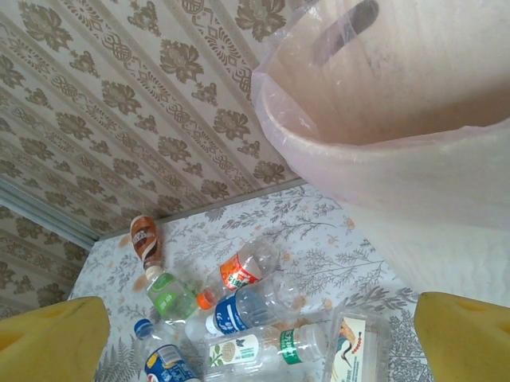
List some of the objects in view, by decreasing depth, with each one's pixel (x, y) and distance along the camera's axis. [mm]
1. clear plastic bottle: [174, 302]; 514 mm
2. clear plastic bottle: [256, 259]; 493 mm
3. clear plastic container: [194, 329]; 479 mm
4. clear plastic bottle: [162, 360]; 452 mm
5. clear plastic bottle: [276, 298]; 411 mm
6. clear plastic bottle: [260, 351]; 383 mm
7. white trash bin: [398, 111]; 374 mm
8. clear plastic container: [360, 353]; 322 mm

